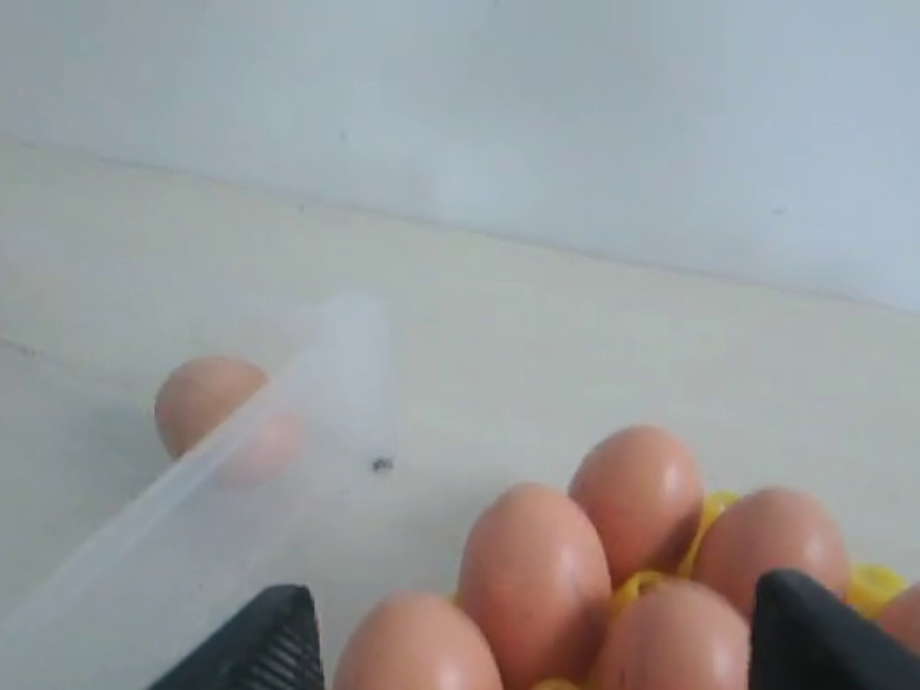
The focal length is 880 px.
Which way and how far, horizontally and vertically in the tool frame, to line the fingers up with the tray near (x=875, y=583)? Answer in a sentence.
Go 10.1 cm right and 6.5 cm down.
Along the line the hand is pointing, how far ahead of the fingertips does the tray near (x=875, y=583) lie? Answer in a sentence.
That'd be 11.9 cm.
